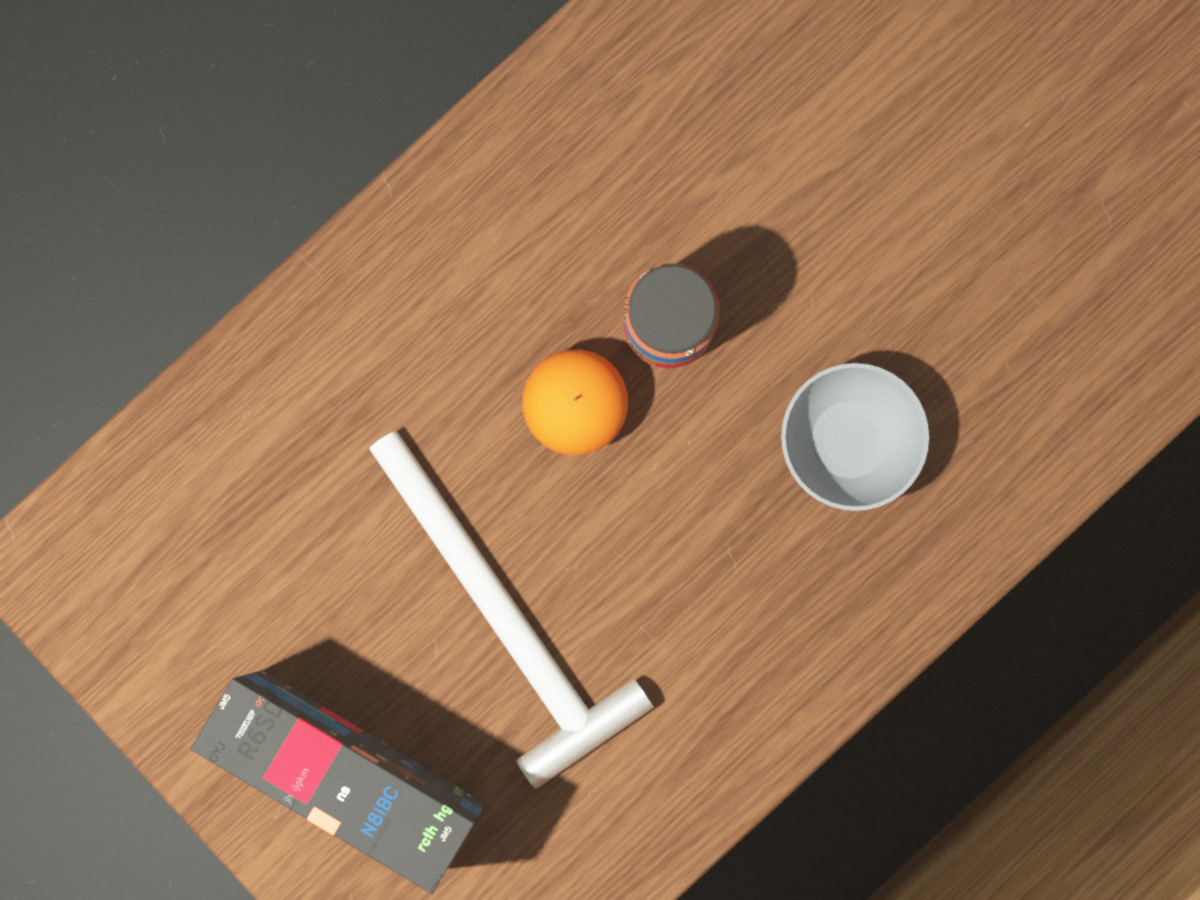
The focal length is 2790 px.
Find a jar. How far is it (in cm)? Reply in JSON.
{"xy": [671, 315], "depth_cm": 203.9}
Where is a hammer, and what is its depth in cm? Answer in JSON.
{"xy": [512, 628], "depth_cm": 213.1}
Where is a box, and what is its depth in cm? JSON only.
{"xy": [338, 777], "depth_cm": 198.2}
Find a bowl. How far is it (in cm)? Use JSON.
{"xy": [855, 437], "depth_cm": 215.8}
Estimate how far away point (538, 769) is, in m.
2.12
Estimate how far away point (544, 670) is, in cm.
213.0
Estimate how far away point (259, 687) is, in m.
2.03
